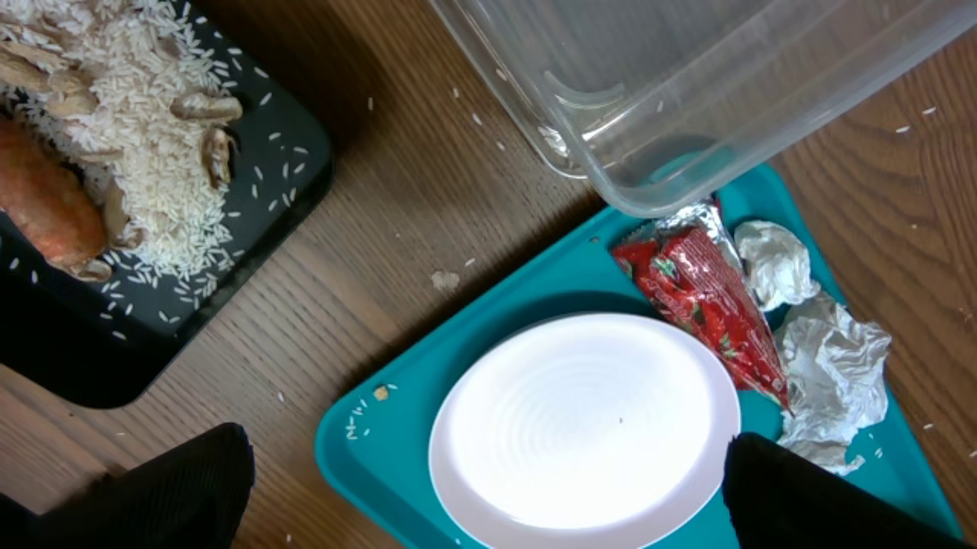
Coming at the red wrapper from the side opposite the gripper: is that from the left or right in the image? right
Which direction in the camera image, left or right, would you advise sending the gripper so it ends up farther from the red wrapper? left
